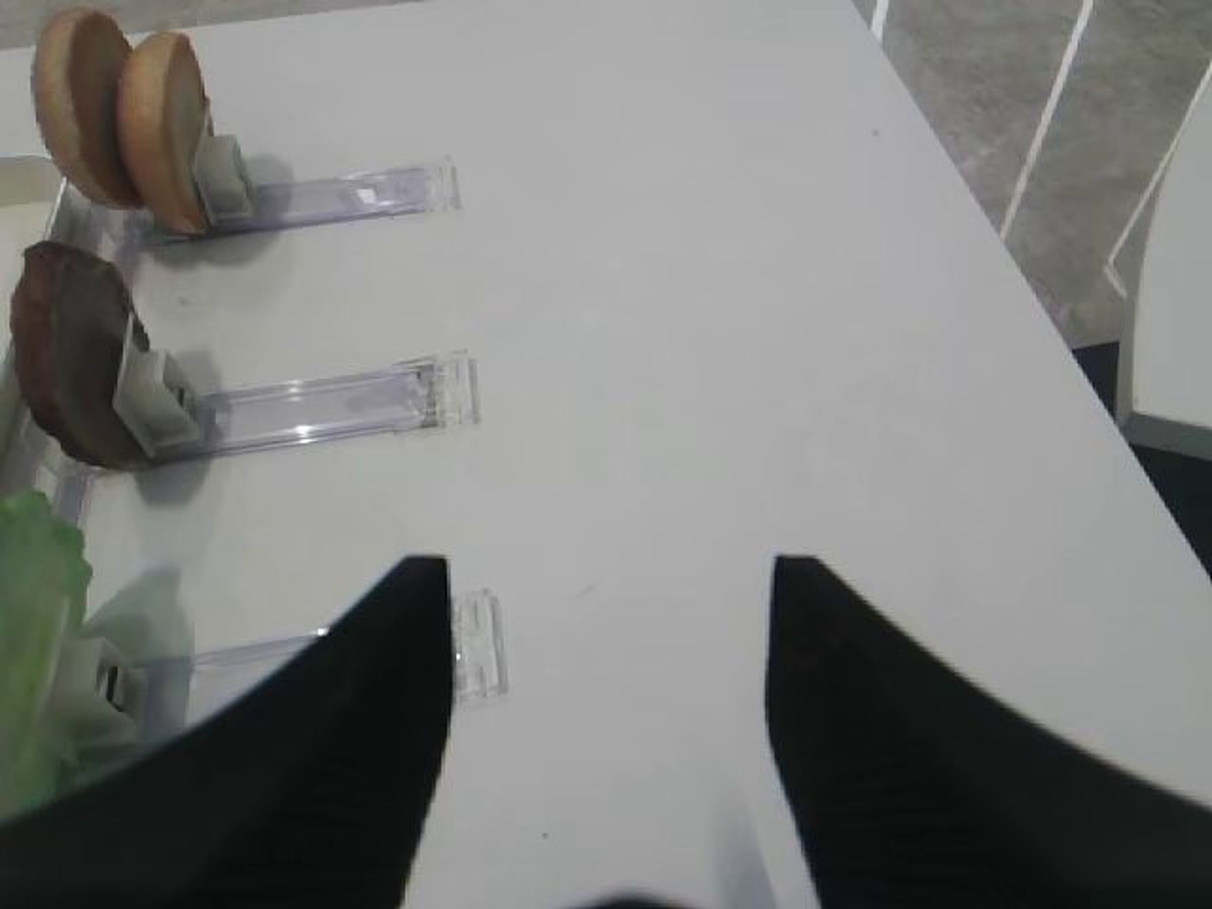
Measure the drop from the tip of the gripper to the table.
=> about 20.9 centimeters
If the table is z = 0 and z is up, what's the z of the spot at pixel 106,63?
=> about 9.3 centimeters
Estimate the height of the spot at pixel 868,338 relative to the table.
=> about 0.0 centimeters
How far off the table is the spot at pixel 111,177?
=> about 5.7 centimeters
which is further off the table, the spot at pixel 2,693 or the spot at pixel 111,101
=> the spot at pixel 111,101
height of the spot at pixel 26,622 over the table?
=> about 5.8 centimeters
